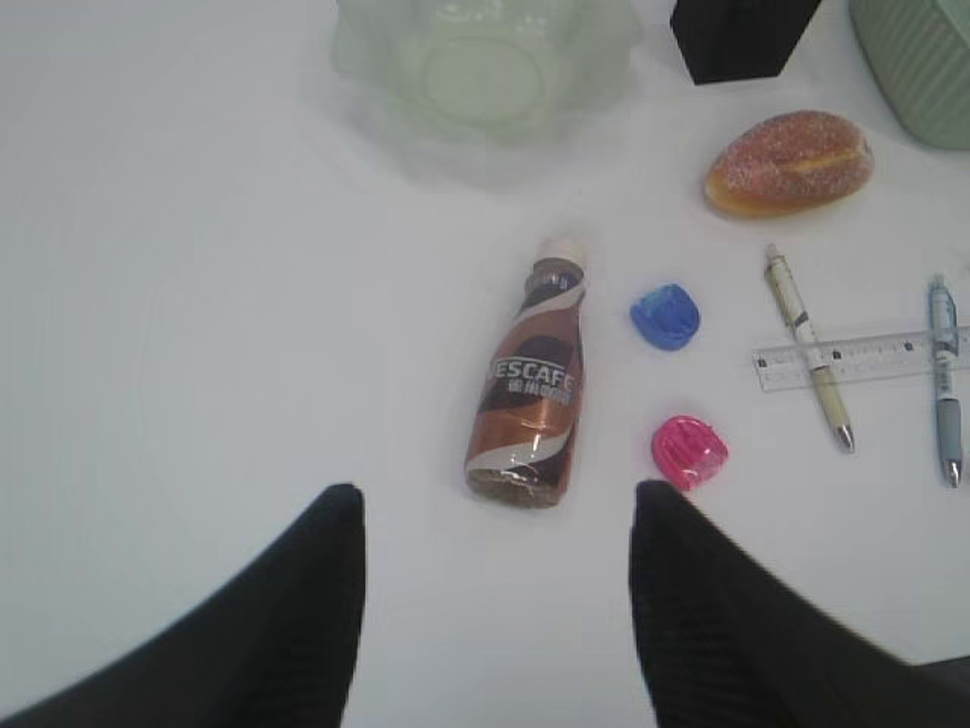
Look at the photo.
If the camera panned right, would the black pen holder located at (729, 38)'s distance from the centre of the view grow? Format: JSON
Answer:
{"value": "no"}
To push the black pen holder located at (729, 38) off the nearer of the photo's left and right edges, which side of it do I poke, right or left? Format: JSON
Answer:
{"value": "left"}
